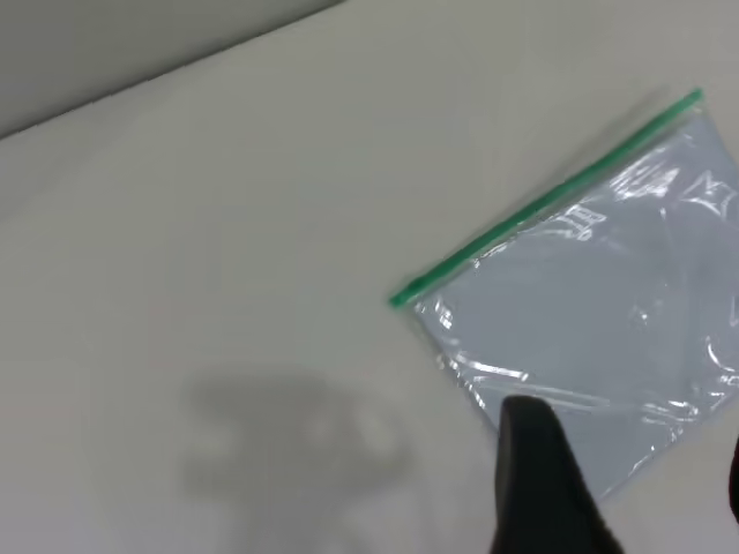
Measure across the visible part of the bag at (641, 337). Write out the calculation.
Physical span ≈ 23.0 cm
Opposite edges: (544, 194), (698, 420)
Apparent span = √((698 − 544)² + (420 − 194)²) = 273 px
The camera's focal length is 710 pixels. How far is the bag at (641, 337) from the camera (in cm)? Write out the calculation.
Depth = focal length × physical span / apparent span = 710 × 23.0 / 273 = 59.8 cm
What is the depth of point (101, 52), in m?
0.561
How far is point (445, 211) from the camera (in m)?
0.617
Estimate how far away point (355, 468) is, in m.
0.571
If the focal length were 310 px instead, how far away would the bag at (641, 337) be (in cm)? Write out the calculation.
Depth = focal length × physical span / apparent span = 310 × 23.0 / 273 = 26.1 cm
